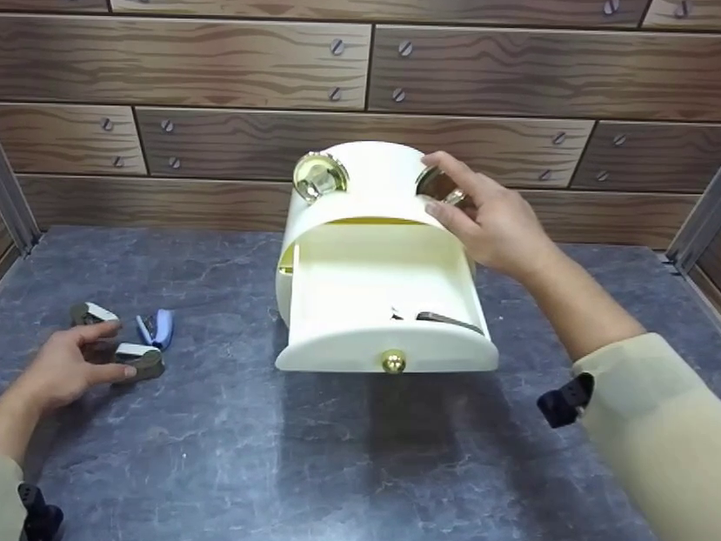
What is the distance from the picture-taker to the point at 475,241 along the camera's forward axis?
47.8 cm

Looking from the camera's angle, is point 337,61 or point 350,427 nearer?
point 350,427

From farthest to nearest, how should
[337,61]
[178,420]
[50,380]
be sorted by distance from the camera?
[337,61] > [178,420] > [50,380]

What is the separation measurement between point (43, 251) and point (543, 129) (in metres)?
0.844

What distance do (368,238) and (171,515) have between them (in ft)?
1.226

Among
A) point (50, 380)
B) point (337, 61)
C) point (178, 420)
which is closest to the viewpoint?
point (50, 380)

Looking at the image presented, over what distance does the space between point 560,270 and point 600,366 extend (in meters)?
0.088

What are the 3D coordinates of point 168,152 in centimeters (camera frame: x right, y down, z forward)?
(-31.1, -19.2, 73.7)

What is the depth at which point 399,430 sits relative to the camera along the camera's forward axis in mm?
589

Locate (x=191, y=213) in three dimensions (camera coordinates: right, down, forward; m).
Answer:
(-0.303, -0.102, 0.819)

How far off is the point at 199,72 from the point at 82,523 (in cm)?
58.2

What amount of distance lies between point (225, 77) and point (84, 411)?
1.608ft

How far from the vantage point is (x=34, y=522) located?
1.405 ft

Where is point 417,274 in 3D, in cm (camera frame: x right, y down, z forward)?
(6.2, 0.4, 53.3)

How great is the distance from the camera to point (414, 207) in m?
0.512

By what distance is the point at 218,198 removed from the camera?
0.807m

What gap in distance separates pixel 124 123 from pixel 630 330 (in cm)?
71.0

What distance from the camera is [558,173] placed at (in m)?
0.809

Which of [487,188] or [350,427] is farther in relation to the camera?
[350,427]

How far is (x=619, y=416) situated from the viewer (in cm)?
38.1

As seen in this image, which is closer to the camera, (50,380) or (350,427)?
(50,380)

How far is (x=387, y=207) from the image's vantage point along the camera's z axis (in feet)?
1.688

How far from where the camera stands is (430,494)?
538 millimetres
